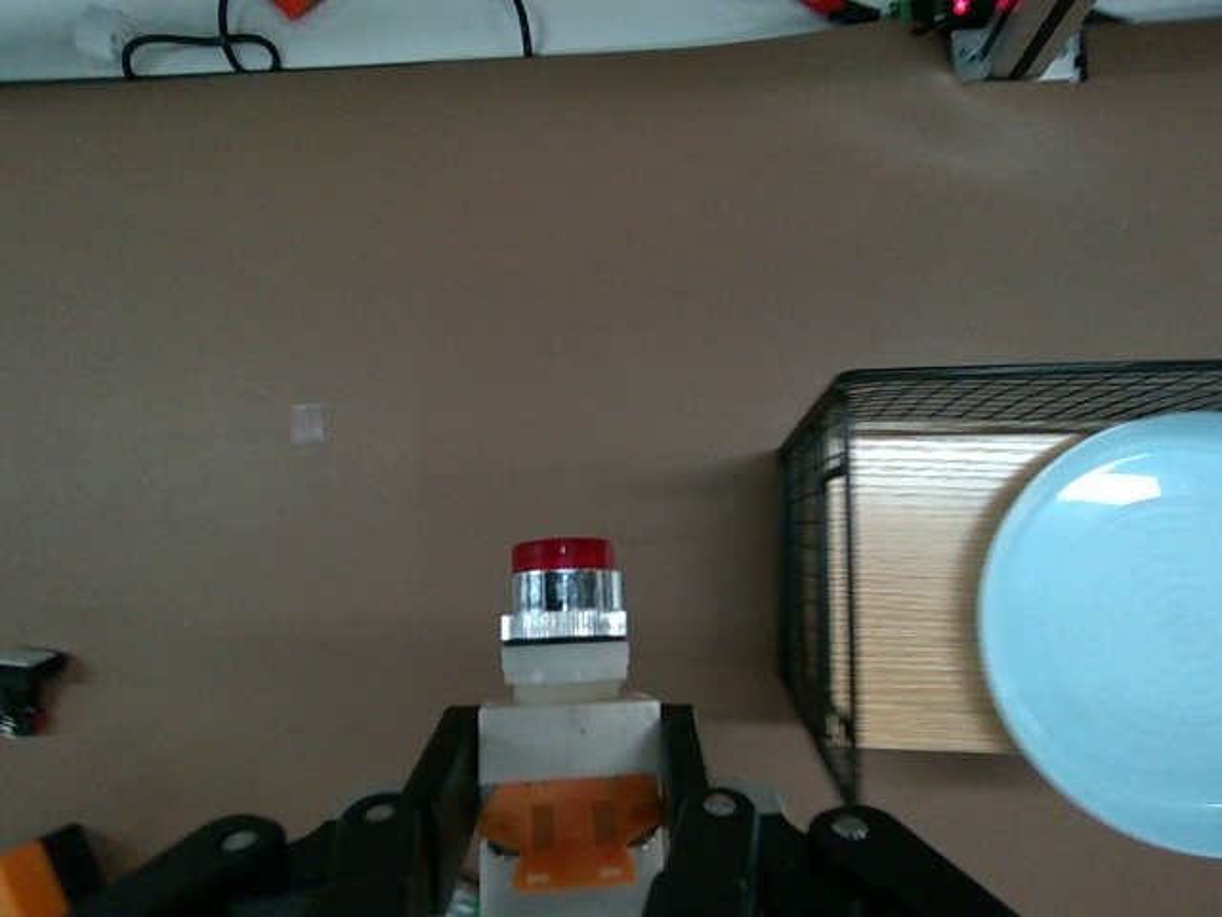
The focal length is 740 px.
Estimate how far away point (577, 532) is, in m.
0.53
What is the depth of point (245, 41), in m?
0.58
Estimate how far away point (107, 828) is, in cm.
55.6
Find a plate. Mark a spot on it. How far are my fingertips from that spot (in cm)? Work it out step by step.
Where the fingertips would meet: pixel (570, 746), depth ≈ 16.4 cm
Plate: pixel (1100, 581), depth ≈ 32.4 cm
Forward = object depth - fingertip depth = 32.4 - 16.4 = 16.0 cm
Right of the fingertips ≈ 22.4 cm
Down from the fingertips ≈ -1.1 cm
Straight-line distance = sqrt(forward^2 + right^2 + down^2) = sqrt(16.0^2 + 22.4^2 + (-1.1)^2) = 27.5 cm
